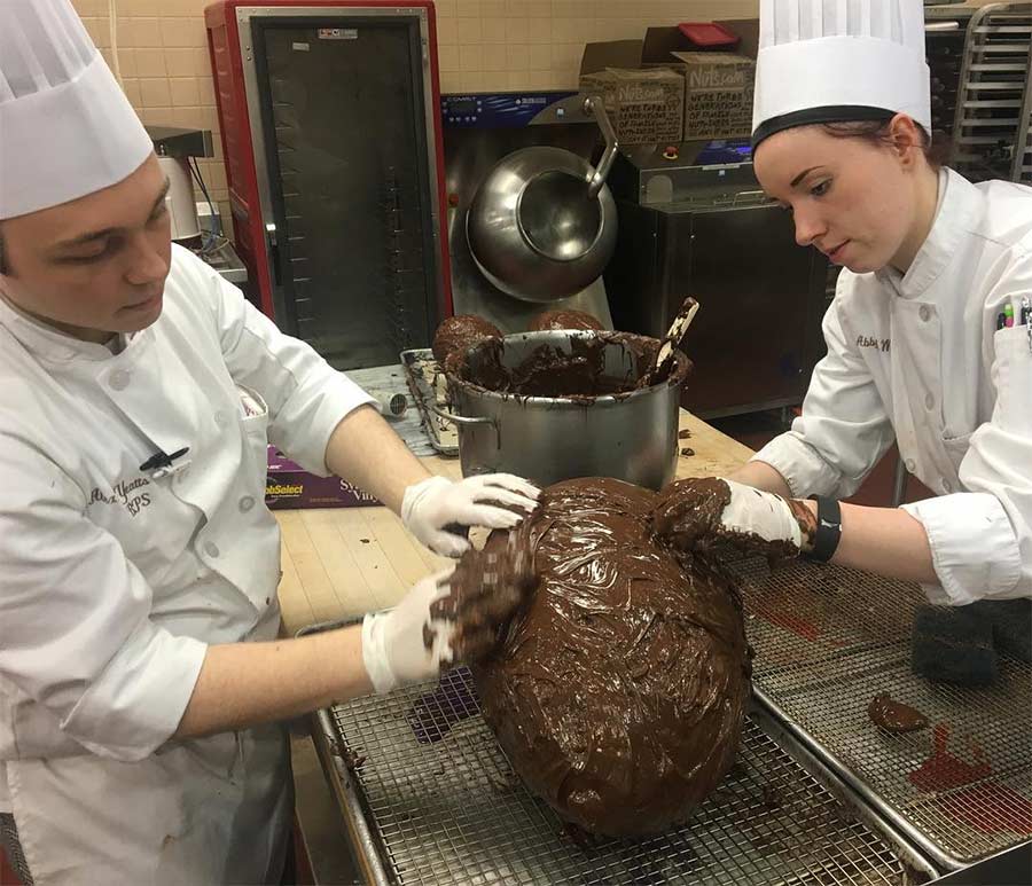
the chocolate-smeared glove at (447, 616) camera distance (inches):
56.8
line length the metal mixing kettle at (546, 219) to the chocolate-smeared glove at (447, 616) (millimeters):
1958
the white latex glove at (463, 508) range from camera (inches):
63.7
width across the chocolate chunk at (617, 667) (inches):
11.8
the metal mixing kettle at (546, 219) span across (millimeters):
364
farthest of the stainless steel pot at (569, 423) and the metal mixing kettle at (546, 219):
metal mixing kettle
